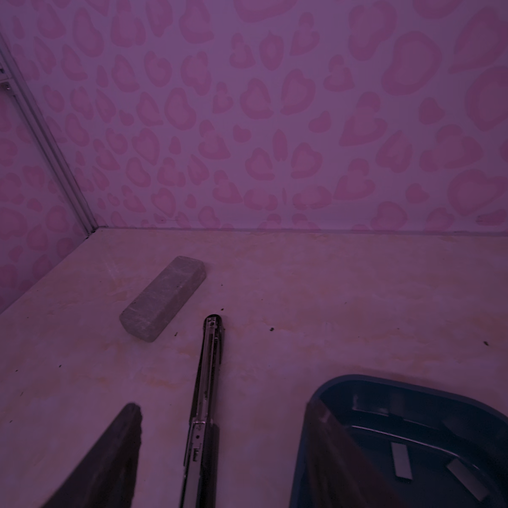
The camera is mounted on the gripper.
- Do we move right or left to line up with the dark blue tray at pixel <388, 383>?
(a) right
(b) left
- (a)
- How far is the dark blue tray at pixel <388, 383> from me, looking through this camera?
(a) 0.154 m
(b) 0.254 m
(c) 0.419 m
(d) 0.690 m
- (b)
